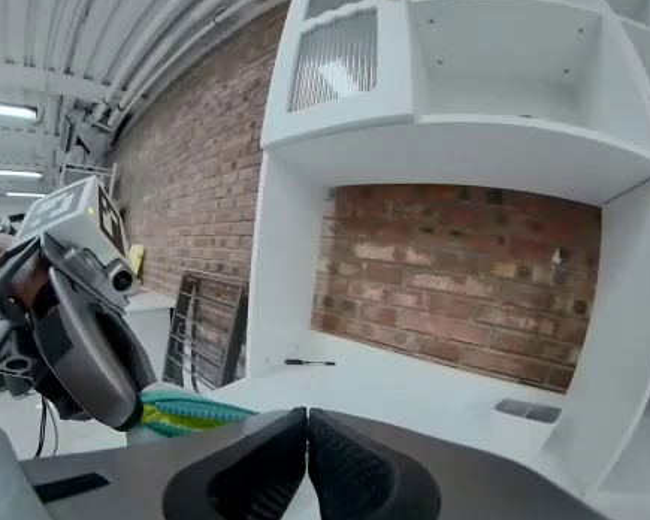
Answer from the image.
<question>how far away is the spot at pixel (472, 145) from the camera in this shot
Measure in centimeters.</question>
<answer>33.1 centimeters.</answer>
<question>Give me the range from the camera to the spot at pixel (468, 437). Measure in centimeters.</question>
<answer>It's roughly 30.7 centimeters from the lens.</answer>
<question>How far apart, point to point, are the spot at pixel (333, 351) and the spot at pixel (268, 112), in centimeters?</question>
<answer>The distance is about 61.2 centimeters.</answer>
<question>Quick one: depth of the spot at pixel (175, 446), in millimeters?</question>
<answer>It's roughly 48 millimeters from the lens.</answer>
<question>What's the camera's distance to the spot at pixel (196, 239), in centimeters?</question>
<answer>Roughly 109.4 centimeters.</answer>
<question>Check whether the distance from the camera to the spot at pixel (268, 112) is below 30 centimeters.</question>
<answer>Nope</answer>
